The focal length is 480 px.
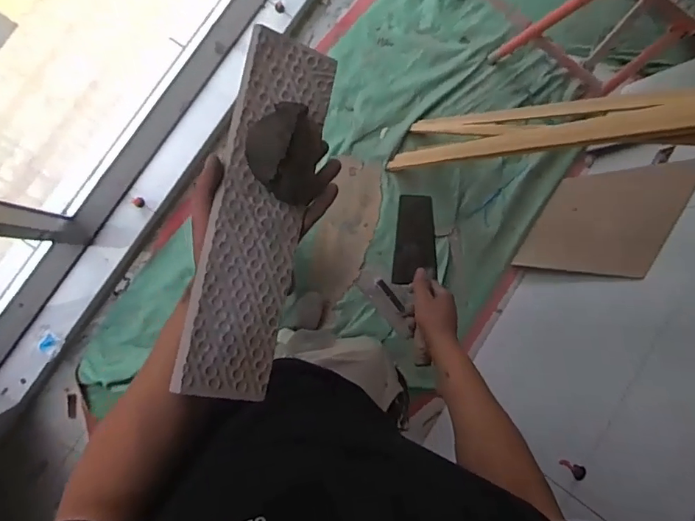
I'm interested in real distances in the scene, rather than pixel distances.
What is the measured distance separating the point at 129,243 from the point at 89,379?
0.47 metres

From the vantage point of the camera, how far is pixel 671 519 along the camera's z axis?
3.929ft

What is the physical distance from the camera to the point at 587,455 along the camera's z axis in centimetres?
139.0

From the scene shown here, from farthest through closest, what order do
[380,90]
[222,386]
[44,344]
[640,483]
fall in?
[380,90] > [44,344] > [640,483] > [222,386]

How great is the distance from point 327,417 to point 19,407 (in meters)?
1.43

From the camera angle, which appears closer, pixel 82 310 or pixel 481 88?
pixel 82 310

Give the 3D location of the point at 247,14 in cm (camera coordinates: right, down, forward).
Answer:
(-33.7, -82.5, 159.5)

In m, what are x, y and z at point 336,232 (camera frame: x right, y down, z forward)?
(-0.042, -0.101, 1.748)

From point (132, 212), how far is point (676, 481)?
5.697 feet

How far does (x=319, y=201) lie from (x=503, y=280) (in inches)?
59.26

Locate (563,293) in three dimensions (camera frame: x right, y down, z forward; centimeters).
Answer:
(71.6, 11.1, 157.8)

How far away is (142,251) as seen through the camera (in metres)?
1.63

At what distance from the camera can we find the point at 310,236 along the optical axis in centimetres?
175.7

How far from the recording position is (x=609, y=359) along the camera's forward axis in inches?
54.18

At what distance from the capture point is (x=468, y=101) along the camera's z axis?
1821mm

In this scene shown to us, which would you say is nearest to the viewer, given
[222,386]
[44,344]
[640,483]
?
[222,386]

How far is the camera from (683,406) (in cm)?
118.9

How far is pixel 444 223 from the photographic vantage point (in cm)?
182.2

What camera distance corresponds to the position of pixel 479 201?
184.0cm

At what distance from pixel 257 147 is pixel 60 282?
4.233 feet

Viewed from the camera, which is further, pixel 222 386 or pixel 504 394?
pixel 504 394

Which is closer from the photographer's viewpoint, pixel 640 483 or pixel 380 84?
pixel 640 483

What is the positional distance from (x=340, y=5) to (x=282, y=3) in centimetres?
22.3
